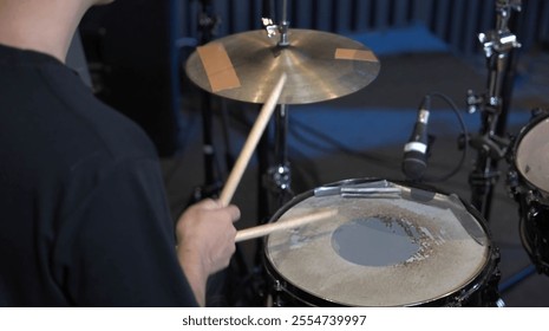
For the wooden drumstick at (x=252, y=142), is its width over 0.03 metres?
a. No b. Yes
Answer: a
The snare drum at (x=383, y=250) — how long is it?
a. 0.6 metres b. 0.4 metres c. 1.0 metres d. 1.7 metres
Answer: b
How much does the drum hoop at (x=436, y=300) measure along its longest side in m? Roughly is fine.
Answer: 0.4 metres
